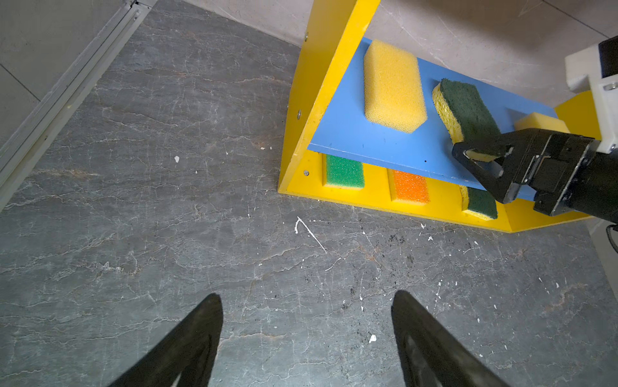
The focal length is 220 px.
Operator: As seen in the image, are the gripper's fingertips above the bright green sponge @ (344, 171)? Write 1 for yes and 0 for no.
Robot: 0
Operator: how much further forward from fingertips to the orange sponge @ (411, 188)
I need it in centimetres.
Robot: around 28.6 cm
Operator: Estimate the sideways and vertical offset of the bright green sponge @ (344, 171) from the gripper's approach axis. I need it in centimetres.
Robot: right: 6.4 cm / down: 5.8 cm
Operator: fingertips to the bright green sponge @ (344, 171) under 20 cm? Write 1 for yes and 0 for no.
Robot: 0
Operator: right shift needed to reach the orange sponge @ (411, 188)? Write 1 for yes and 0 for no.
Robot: 1
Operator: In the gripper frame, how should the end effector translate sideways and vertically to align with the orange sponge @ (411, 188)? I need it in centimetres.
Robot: right: 19.1 cm / down: 9.5 cm
